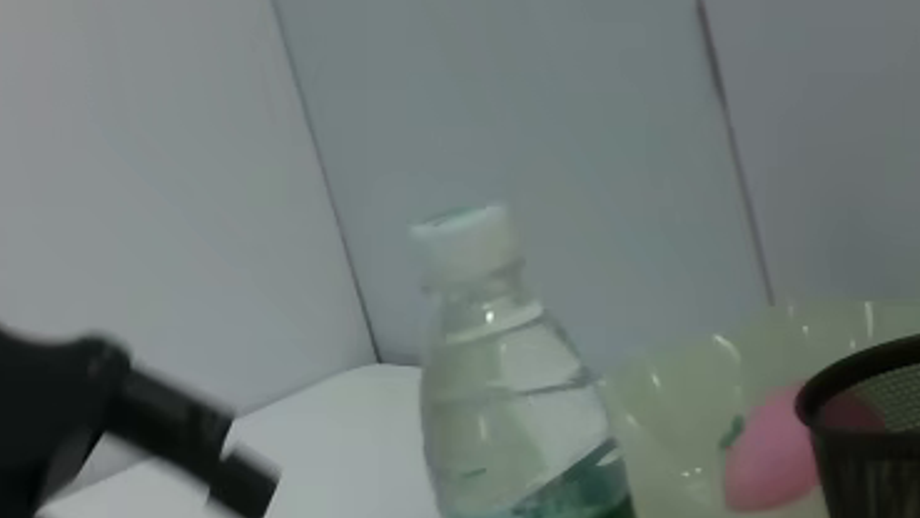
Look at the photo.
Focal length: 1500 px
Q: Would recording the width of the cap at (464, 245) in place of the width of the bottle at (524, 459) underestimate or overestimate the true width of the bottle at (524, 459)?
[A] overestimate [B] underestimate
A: [B] underestimate
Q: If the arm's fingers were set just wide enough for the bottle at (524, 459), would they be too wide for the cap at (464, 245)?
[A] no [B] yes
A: [B] yes
